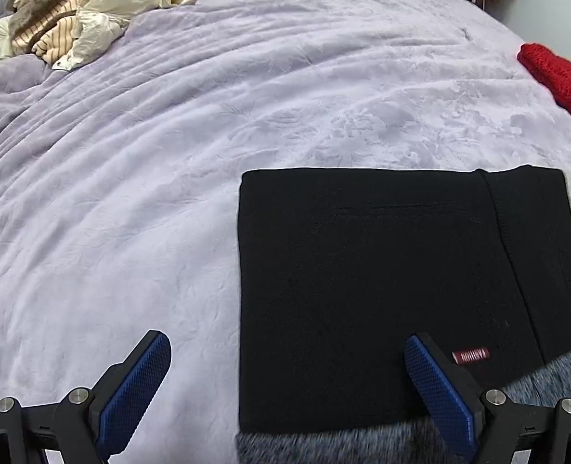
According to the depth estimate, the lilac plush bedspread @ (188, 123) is 13 inches from the camera.
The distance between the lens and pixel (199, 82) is 14 inches.
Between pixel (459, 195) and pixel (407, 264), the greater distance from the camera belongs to pixel (459, 195).
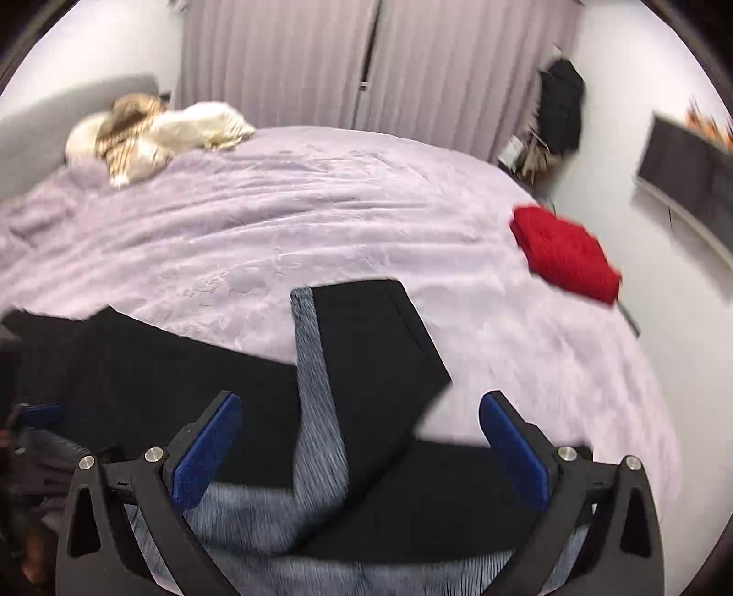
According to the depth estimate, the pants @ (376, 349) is 11 inches from the camera.
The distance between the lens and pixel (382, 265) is 16 inches.
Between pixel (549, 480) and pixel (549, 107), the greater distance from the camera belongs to pixel (549, 107).
